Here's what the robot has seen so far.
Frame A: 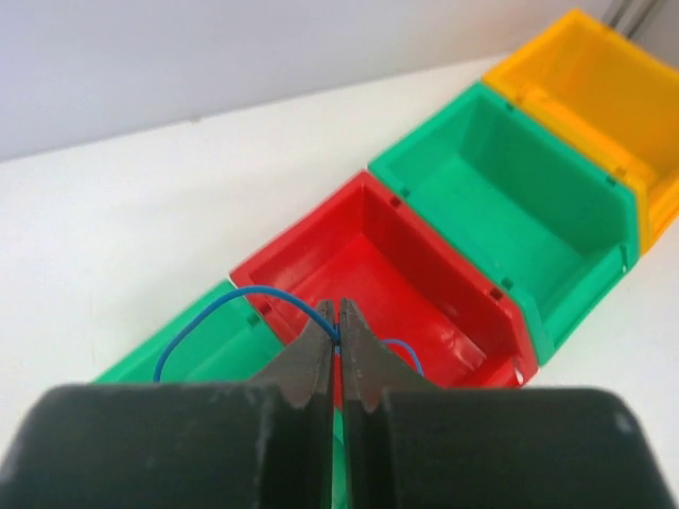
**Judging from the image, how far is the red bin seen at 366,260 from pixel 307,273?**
Around 5.1 cm.

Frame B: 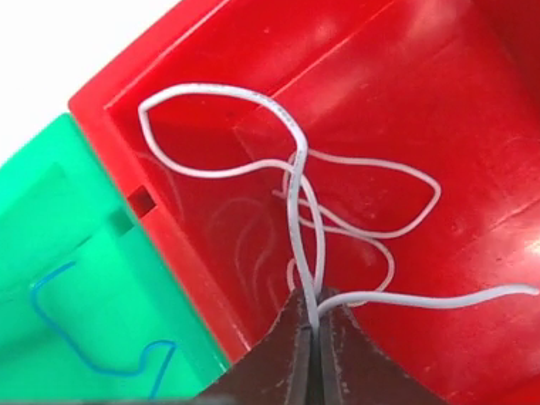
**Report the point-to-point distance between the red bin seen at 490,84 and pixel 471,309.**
Just about 7.8 cm.

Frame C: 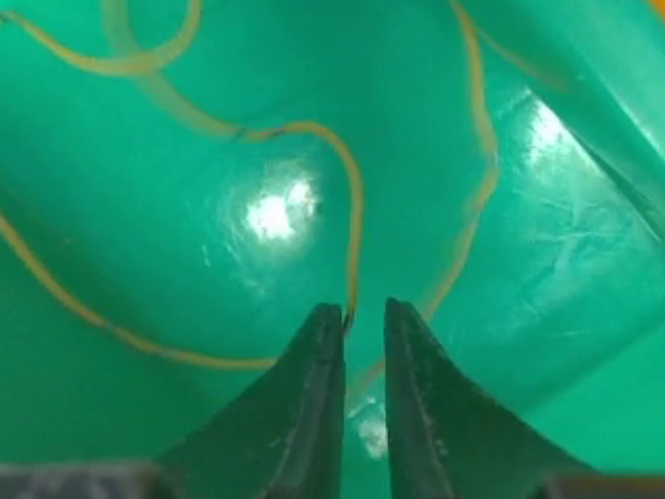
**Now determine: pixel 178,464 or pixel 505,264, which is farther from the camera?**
Pixel 505,264, by depth.

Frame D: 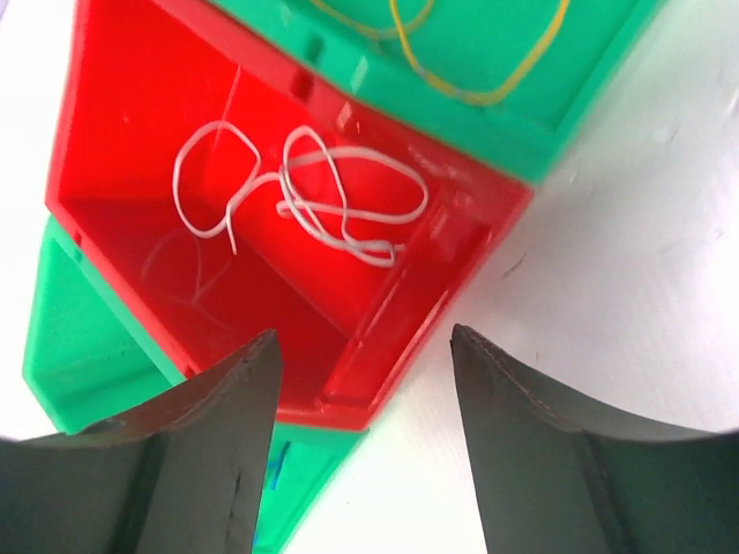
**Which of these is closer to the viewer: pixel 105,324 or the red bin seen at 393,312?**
The red bin seen at 393,312 is nearer the lens.

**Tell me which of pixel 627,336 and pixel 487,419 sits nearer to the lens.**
Closer: pixel 487,419

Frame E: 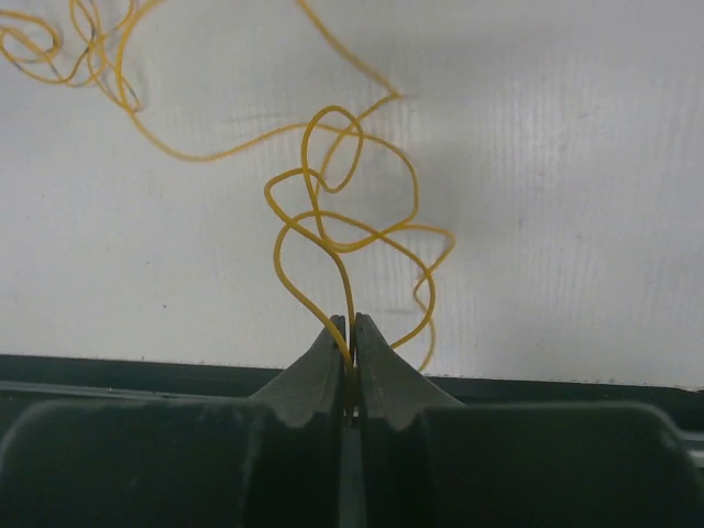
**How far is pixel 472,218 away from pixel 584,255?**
My estimate is 5.7 cm.

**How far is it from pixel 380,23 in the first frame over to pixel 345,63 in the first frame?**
My estimate is 4.7 cm.

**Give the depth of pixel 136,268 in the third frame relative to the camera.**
I'd estimate 17.6 cm.

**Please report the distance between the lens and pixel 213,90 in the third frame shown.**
Estimated at 16.1 cm.

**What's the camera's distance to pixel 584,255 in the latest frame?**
Looks like 20.8 cm.

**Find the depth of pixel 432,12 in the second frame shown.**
That's 18.8 cm.

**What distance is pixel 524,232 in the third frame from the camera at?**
16.3 cm or so.

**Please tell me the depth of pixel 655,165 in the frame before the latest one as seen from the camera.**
About 14.5 cm.

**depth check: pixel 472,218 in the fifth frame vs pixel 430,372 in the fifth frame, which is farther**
Pixel 430,372 in the fifth frame, it's more distant.

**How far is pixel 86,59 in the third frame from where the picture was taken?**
Maybe 16.3 cm.

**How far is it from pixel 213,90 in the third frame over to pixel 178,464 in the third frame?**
About 9.6 cm, straight-line.

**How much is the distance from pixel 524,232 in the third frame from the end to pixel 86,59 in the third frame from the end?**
Approximately 9.4 cm.

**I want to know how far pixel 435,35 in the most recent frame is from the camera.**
Around 18.9 cm.

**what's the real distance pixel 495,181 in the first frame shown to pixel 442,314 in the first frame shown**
I'd say 13.1 cm.

